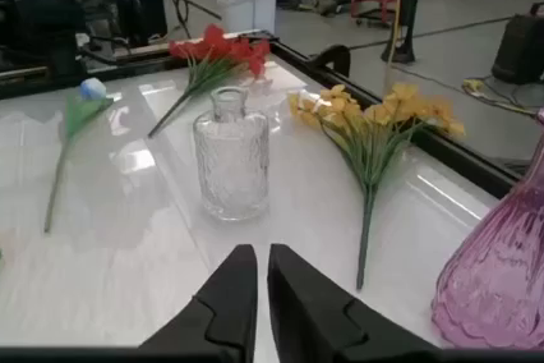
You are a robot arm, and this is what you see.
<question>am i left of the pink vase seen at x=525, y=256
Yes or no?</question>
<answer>Yes</answer>
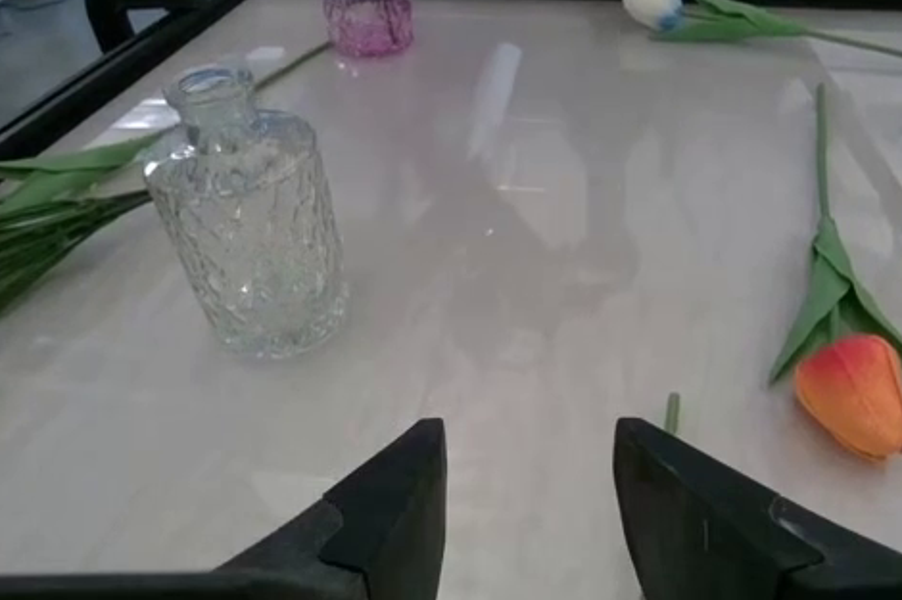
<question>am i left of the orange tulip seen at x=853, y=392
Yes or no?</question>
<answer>Yes</answer>
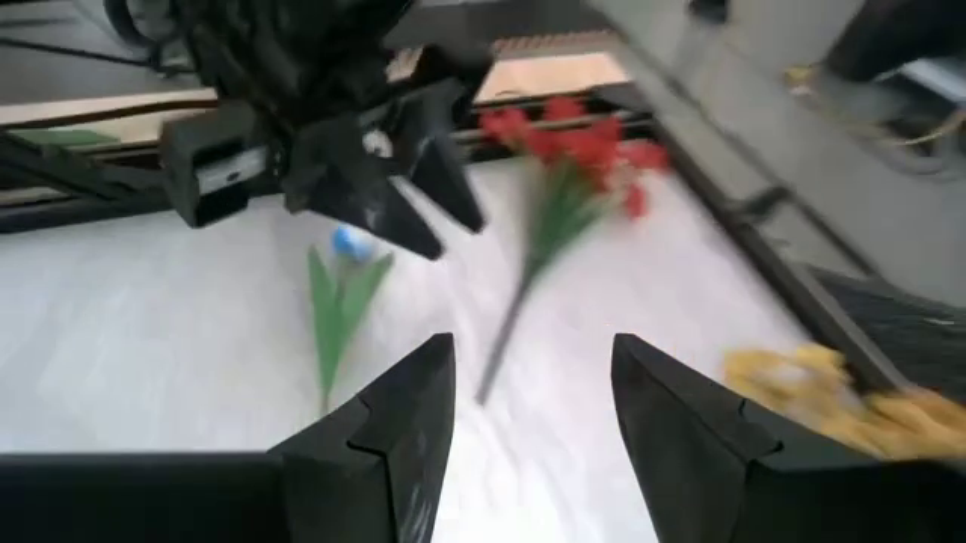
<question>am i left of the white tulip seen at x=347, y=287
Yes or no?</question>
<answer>No</answer>
